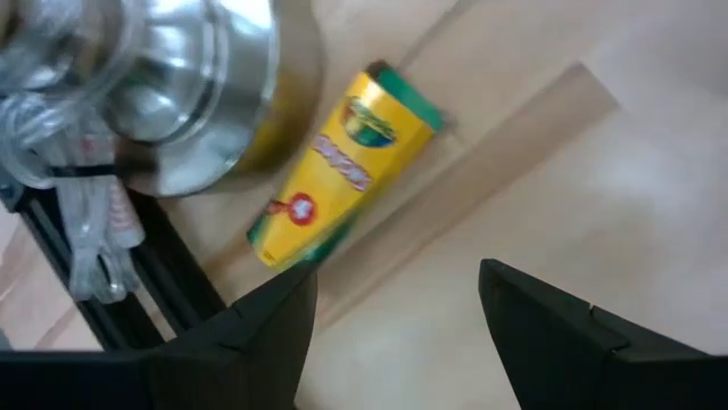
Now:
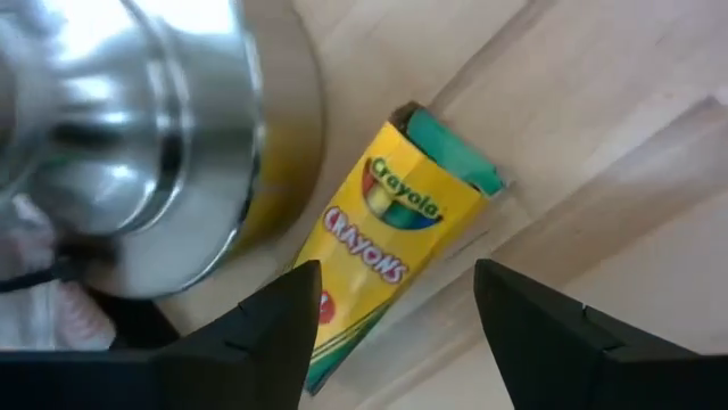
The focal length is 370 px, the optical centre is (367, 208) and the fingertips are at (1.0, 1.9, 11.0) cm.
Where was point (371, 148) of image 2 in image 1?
[350, 89]
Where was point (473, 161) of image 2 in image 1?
[423, 105]
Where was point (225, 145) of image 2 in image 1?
[240, 100]
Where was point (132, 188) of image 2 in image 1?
[175, 112]
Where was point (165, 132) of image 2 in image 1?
[205, 78]
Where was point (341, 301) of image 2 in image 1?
[322, 205]
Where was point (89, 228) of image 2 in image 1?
[139, 137]
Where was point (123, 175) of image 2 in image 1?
[171, 102]
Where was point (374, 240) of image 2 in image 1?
[348, 155]
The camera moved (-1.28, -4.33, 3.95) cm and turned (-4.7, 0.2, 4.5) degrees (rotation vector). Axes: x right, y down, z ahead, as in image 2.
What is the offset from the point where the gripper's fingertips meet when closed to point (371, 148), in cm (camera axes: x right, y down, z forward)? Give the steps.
Match in image 1: (350, 89)
Lens distortion: small
With the camera's turn undone = (350, 89) rotated by (4.7, -0.2, -4.5) degrees = (337, 56)
Disparity in y = 56 - 148 = -92 px
Pixels from centre = 56 - 208 = -152 px
Depth = (focal length × move down - pixels from centre × move ahead) / disparity = (370 × (-4.33) - (-152) × 3.95) / (-92) = (-1602.1 - (-600.4)) / (-92) = -1001.7 / (-92) = 10.9 cm
Right of the camera = (x - centre x) × depth / focal length = (371 - 367) × 10.9 / 370 = 0.1 cm
Down from the camera = (y - centre y) × depth / focal length = (148 - 208) × 10.9 / 370 = -1.8 cm
From the fingertips = (right, down, depth) - fingertips = (0.1, -1.8, 10.9) - (1.0, 1.9, 11.0) = (-0.9, -3.7, -0.1) cm
Between the fingers? no
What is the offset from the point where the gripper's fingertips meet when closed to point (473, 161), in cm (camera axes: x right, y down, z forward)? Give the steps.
Match in image 1: (423, 105)
Lens distortion: small
With the camera's turn undone = (423, 105) rotated by (4.7, -0.2, -4.5) degrees = (414, 67)
Disparity in y = 67 - 161 = -94 px
Pixels from centre = 67 - 208 = -141 px
Depth = (focal length × move down - pixels from centre × move ahead) / disparity = (370 × (-4.33) - (-141) × 3.95) / (-94) = (-1602.1 - (-556.95)) / (-94) = -1045.15 / (-94) = 11.1 cm
Right of the camera = (x - centre x) × depth / focal length = (473 - 367) × 11.1 / 370 = 3.2 cm
Down from the camera = (y - centre y) × depth / focal length = (161 - 208) × 11.1 / 370 = -1.4 cm
From the fingertips = (right, down, depth) - fingertips = (3.2, -1.4, 11.1) - (1.0, 1.9, 11.0) = (2.2, -3.3, 0.1) cm
Between the fingers? no
